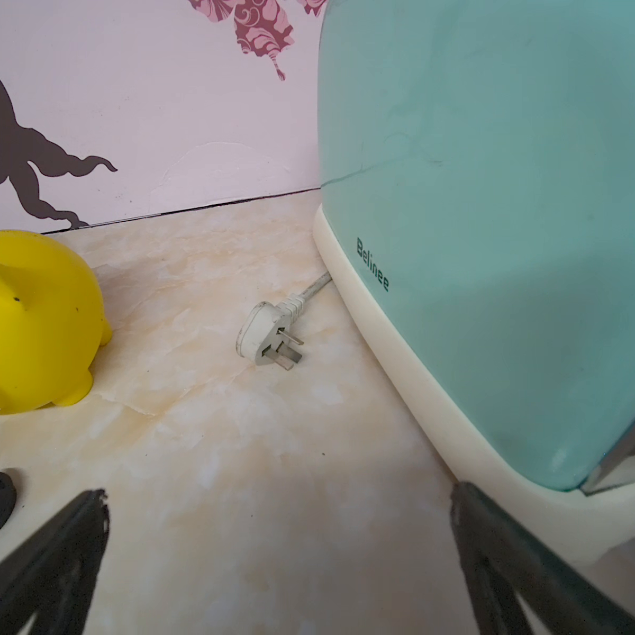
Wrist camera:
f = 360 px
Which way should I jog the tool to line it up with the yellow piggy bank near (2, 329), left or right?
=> Left
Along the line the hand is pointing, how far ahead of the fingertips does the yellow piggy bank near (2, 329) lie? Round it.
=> 0.10 metres
